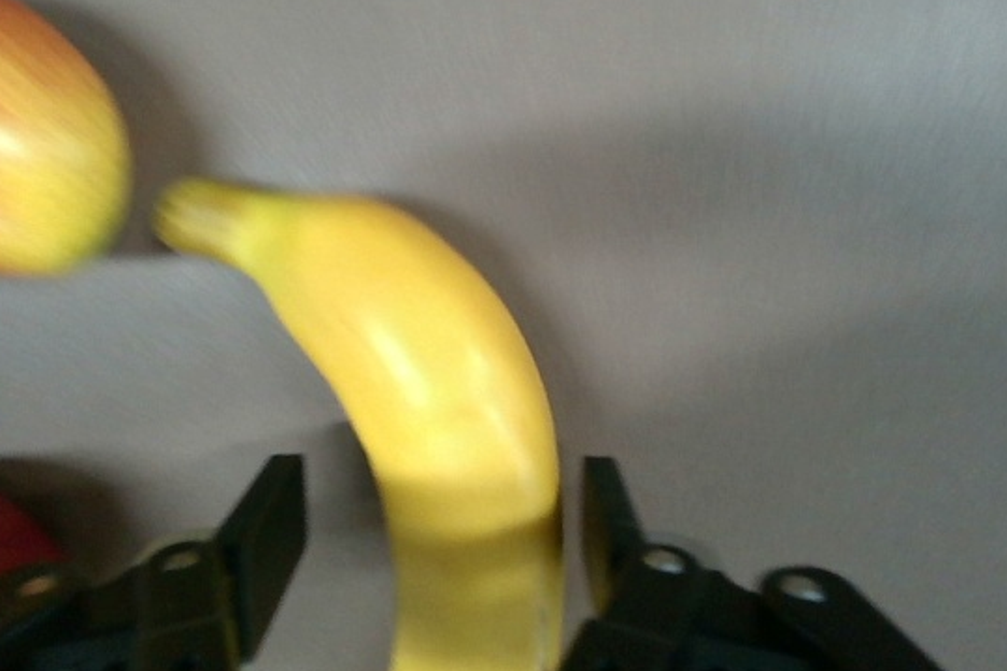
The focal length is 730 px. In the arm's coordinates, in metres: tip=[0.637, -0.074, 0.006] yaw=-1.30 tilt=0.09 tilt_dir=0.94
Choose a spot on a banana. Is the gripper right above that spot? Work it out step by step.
Banana: at (434, 393)
Spot straight below the gripper: (440, 515)
Gap right in the picture ≈ 0.003 m
Gap up in the picture ≈ 0.034 m
Picture right, in the arm's axes = (cos(yaw), sin(yaw)) = (cos(-1.30), sin(-1.30)) = (0.267, -0.964)
Picture up, in the arm's axes = (-sin(yaw), cos(yaw)) = (0.964, 0.267)
Move = gap right × picture right + gap up × picture up = 0.003 × (0.267, -0.964) + 0.034 × (0.964, 0.267) = (0.034, 0.006) m
New position = tip + move = (0.637, -0.074) + (0.034, 0.006) = (0.671, -0.068) m
Distance to move = √(0.034² + 0.006²) = 0.035 m
Lined up (within 0.02 m)? 0.035 ≥ 0.02, so no
